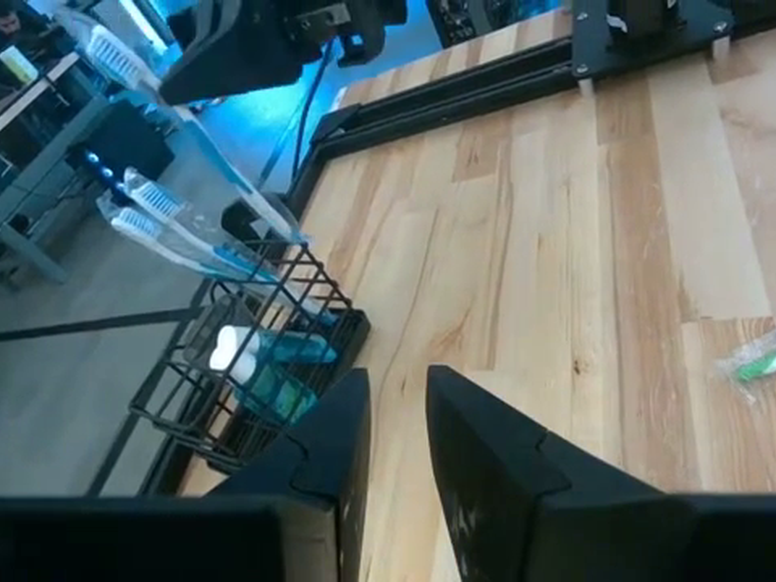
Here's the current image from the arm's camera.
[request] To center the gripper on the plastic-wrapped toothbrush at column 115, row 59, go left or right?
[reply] Left.
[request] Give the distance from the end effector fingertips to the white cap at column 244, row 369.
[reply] 9.4 inches.
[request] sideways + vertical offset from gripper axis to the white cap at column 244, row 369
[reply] 3.2 inches left; 4.0 inches down.
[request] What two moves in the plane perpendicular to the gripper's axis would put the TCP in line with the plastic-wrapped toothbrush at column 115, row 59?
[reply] 5.4 inches left; 3.1 inches up.
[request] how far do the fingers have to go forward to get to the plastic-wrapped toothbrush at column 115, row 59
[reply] 8.0 inches.
